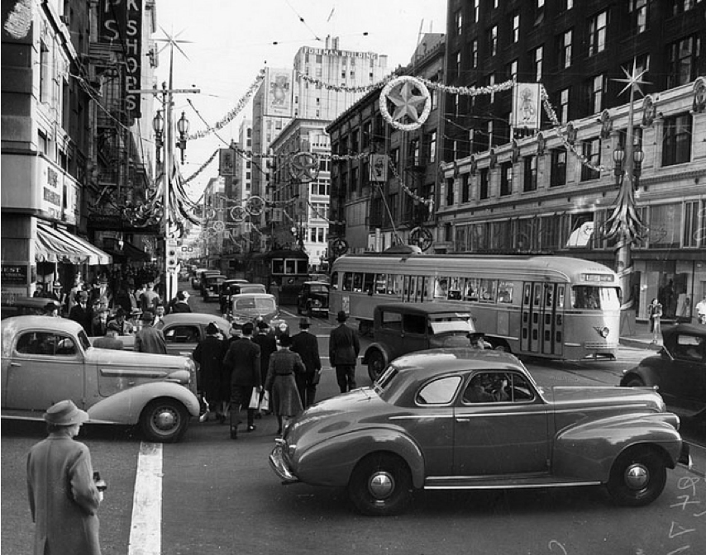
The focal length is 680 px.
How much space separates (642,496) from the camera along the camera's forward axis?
7715 millimetres

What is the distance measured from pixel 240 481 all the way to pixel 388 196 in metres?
51.9

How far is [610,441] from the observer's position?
763 centimetres

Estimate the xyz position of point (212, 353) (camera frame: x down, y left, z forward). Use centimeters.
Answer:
(126, 234, 1138)

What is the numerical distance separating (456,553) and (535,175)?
34.7 metres

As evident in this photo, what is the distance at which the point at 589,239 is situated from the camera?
112 feet

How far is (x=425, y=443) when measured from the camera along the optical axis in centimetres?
753

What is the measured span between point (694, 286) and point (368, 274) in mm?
13109

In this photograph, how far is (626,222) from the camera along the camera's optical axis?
25688 millimetres

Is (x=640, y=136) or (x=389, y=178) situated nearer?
(x=640, y=136)

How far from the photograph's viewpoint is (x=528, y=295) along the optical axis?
64.3ft

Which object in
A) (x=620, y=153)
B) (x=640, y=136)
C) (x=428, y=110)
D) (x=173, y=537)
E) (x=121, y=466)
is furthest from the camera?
(x=640, y=136)

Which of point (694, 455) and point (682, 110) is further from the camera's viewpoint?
point (682, 110)

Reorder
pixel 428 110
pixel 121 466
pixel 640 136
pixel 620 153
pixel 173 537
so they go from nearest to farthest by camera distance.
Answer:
pixel 173 537
pixel 121 466
pixel 428 110
pixel 620 153
pixel 640 136

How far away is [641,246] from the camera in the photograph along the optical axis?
99.7 feet

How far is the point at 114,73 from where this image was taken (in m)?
37.9

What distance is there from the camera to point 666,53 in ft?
94.1

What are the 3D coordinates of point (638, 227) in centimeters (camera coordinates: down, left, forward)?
(-195, -1113, 2653)

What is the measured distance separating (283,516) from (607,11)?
31.8 metres

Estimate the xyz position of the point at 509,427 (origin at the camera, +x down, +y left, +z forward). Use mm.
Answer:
(1694, -1769, 7684)

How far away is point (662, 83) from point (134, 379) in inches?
1054

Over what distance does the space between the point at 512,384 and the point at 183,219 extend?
1818 cm

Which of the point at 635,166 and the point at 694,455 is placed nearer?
the point at 694,455
